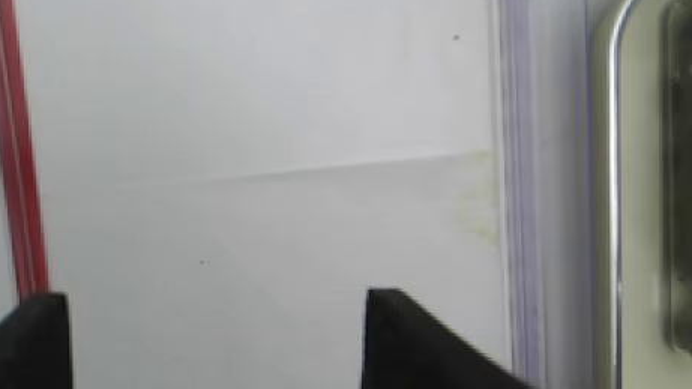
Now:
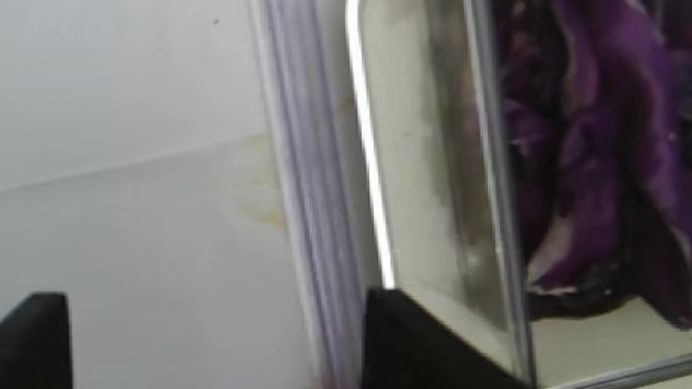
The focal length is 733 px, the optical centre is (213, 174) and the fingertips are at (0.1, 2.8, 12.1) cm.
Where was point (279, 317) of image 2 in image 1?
[481, 331]
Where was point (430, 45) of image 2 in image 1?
[661, 85]
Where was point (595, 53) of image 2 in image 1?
out of view
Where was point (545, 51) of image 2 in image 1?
out of view
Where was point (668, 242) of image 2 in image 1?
out of view
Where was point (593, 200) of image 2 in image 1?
out of view
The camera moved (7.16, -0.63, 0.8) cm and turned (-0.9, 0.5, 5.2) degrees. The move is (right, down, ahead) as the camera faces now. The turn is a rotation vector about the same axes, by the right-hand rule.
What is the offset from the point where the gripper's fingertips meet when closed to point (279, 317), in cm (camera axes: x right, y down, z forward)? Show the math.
Same point in image 1: (481, 331)
Lens distortion: small
Without the rotation = (481, 331) rotated by (0.9, -0.5, -5.2) degrees = (486, 294)
Parallax in x = 486 − 279 = 207 px
Pixels from centre = 486 − 213 = 273 px
Depth = (focal length × move right − pixels from centre × move ahead) ÷ parallax = (733 × 7.16 − 273 × 0.8) ÷ 207 = (5248.28 − 218.4) ÷ 207 = 5029.88 ÷ 207 = 24.3 cm
Right of the camera = (x − centre x) × depth ÷ focal length = (279 − 213) × 24.3 ÷ 733 = 2.2 cm
Down from the camera = (y − centre y) × depth ÷ focal length = (317 − 174) × 24.3 ÷ 733 = 4.7 cm
From the fingertips = (right, down, depth) − fingertips = (2.2, 4.7, 24.3) − (0.1, 2.8, 12.1) = (2.1, 1.9, 12.2) cm
Between the fingers? no
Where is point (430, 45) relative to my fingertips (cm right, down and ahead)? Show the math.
Same point in image 1: (661, 85)
Lens distortion: small
Without the rotation = (661, 85) rotated by (0.9, -0.5, -5.2) degrees = (643, 34)
Parallax in x = 643 − 430 = 213 px
Pixels from centre = 643 − 213 = 430 px
Depth = (focal length × move right − pixels from centre × move ahead) ÷ parallax = (733 × 7.16 − 430 × 0.8) ÷ 213 = (5248.28 − 344) ÷ 213 = 4904.28 ÷ 213 = 23.0 cm
Right of the camera = (x − centre x) × depth ÷ focal length = (430 − 213) × 23.0 ÷ 733 = 6.8 cm
Down from the camera = (y − centre y) × depth ÷ focal length = (45 − 174) × 23.0 ÷ 733 = -4.0 cm
From the fingertips = (right, down, depth) − fingertips = (6.8, -4.0, 23.0) − (0.1, 2.8, 12.1) = (6.7, -6.8, 10.9) cm
Between the fingers? no
